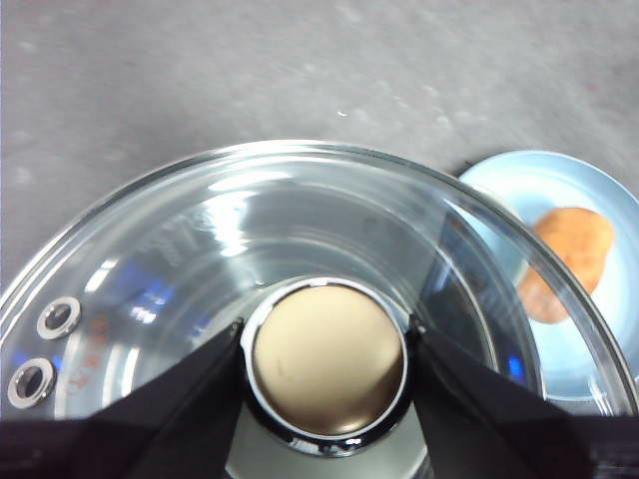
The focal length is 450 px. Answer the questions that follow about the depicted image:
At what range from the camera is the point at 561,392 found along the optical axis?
0.340 m

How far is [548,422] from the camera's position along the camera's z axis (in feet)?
0.197

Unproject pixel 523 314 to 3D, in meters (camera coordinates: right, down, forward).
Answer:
(0.088, 0.033, 0.204)

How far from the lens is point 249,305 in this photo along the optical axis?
0.521ft

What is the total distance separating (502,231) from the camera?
207mm

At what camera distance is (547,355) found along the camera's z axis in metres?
0.350

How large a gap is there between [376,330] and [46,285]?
6.23 inches

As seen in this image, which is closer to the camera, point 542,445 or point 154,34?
point 542,445

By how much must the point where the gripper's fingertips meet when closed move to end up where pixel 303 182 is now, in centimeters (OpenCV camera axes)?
(-1.2, -5.5, 8.9)

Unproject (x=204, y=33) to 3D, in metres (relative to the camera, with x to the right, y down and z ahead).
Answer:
(-0.113, -0.192, 0.421)

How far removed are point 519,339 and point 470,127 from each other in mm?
264

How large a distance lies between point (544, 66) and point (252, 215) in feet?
1.218

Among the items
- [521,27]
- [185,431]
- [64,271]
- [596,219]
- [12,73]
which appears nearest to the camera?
[185,431]

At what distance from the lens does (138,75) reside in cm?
39.9

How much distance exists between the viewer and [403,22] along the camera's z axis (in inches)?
17.67

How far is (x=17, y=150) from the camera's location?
0.367 meters

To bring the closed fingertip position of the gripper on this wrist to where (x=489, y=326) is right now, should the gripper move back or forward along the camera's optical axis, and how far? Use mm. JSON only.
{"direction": "forward", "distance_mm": 69}

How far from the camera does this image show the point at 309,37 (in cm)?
43.2

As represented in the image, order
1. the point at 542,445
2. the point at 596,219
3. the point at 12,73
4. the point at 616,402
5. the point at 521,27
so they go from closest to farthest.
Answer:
the point at 542,445
the point at 616,402
the point at 596,219
the point at 12,73
the point at 521,27

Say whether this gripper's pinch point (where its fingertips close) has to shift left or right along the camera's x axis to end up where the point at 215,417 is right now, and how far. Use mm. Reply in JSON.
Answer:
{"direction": "left", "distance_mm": 24}

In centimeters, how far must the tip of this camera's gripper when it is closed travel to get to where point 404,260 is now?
9.5

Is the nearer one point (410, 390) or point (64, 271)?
point (410, 390)

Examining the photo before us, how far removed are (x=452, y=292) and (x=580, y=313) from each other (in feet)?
0.169

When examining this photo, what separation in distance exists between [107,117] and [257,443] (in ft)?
1.156

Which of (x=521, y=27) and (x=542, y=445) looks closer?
(x=542, y=445)

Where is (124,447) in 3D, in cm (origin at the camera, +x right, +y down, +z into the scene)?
(-2.8, 2.9, 6.3)

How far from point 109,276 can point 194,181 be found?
0.058 meters
